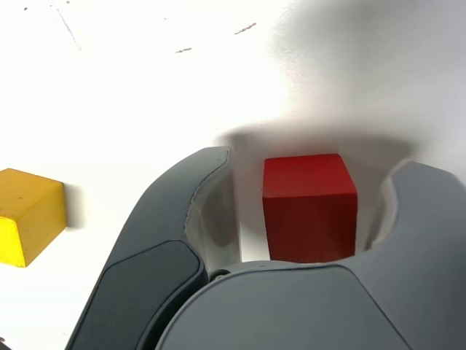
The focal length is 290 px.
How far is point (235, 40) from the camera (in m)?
0.132
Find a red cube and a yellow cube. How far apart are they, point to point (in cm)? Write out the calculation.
Red cube: at (310, 205), depth ≈ 11.7 cm
Yellow cube: at (25, 216), depth ≈ 16.0 cm
Difference across the image ≈ 15.0 cm
Depth difference = 16.0 - 11.7 = 4.3 cm
Straight-line distance = √(difference across the image² + depth difference²) = √(15.0² + 4.3²) = 15.6 cm
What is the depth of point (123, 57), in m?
0.142
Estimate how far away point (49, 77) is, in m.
0.153
